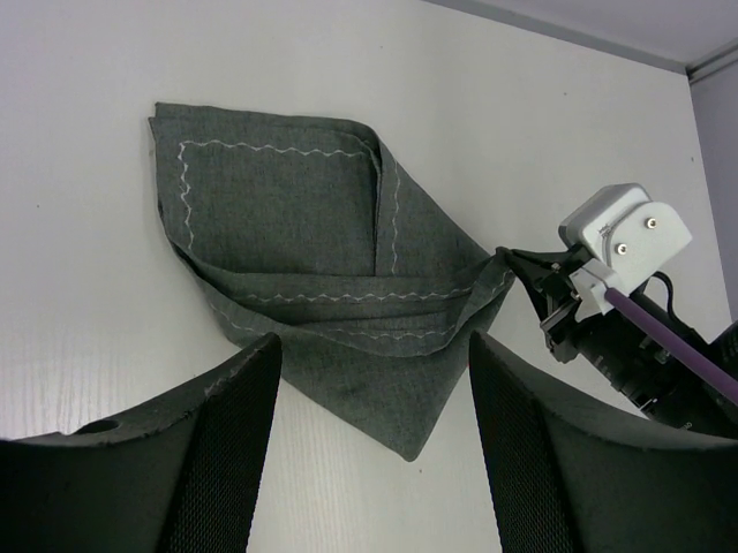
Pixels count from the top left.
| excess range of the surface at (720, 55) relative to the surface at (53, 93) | 15.2 inches |
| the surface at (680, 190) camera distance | 26.1 inches |
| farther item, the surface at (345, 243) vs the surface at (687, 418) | The surface at (345, 243) |
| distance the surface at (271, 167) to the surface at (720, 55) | 30.1 inches |
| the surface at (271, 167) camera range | 15.6 inches |
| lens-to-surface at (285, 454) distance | 14.4 inches |
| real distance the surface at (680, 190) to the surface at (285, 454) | 26.0 inches |
